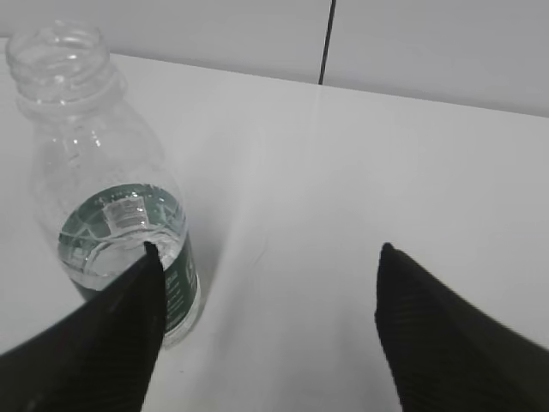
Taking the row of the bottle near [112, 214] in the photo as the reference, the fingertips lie below it.
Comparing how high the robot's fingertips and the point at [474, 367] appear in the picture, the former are higher.
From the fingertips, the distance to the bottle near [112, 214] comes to 3.7 inches.
